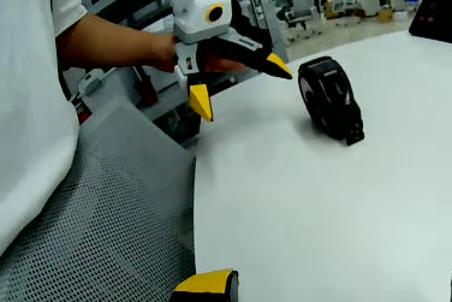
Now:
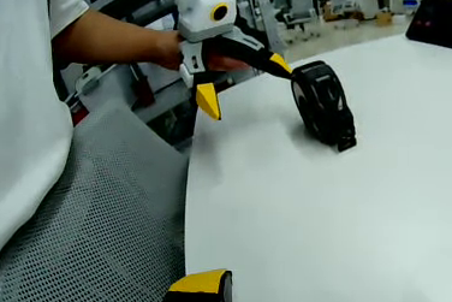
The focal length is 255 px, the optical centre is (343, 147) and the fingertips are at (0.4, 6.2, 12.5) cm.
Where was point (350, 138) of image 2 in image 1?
[358, 132]
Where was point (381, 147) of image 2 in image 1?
[387, 143]
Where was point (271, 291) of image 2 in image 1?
[278, 288]
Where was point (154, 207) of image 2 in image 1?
[162, 204]
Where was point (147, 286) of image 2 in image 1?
[156, 283]
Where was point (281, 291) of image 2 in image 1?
[289, 288]
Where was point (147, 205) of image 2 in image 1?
[154, 202]
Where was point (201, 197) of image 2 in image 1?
[209, 194]
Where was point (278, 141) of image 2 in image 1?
[284, 137]
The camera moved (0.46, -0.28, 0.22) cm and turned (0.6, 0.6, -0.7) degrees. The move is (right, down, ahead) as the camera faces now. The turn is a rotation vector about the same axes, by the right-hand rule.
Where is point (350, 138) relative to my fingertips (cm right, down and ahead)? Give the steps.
Match in image 1: (358, 132)
Lens distortion: small
With the camera's turn undone = (358, 132) rotated by (-0.6, -0.6, 0.7) degrees = (355, 135)
Shift in x = 355 − 350 = 5 px, too small to triangulate
Estimated depth ≈ 28.6 cm
Right of the camera = (x − centre x) × depth ÷ focal length = (350 − 343) × 28.6 ÷ 255 = 0.8 cm
Down from the camera = (y − centre y) × depth ÷ focal length = (138 − 147) × 28.6 ÷ 255 = -1.0 cm
Offset = (right, down, depth) − fingertips = (0.8, -1.0, 28.6) − (0.4, 6.2, 12.5) = (0.4, -7.2, 16.1) cm
Between the fingers? no
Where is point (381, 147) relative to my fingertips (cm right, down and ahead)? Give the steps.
Match in image 1: (387, 143)
Lens distortion: small
With the camera's turn undone = (387, 143) rotated by (-0.6, -0.6, 0.7) degrees = (384, 146)
Shift in x = 384 − 381 = 3 px, too small to triangulate
Estimated depth ≈ 27.8 cm
Right of the camera = (x − centre x) × depth ÷ focal length = (381 − 343) × 27.8 ÷ 255 = 4.1 cm
Down from the camera = (y − centre y) × depth ÷ focal length = (147 − 147) × 27.8 ÷ 255 = 0.0 cm
Offset = (right, down, depth) − fingertips = (4.1, 0.0, 27.8) − (0.4, 6.2, 12.5) = (3.7, -6.2, 15.3) cm
Between the fingers? no
